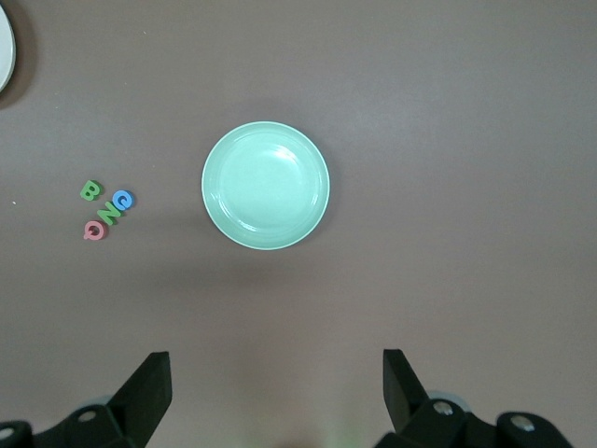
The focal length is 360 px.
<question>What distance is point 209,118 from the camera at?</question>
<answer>0.567 m</answer>
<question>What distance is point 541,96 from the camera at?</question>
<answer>0.550 m</answer>
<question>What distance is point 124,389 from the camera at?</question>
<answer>0.119 m</answer>
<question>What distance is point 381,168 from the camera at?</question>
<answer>0.575 m</answer>
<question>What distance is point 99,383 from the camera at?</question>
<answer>0.653 m</answer>
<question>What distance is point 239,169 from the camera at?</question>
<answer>0.576 m</answer>
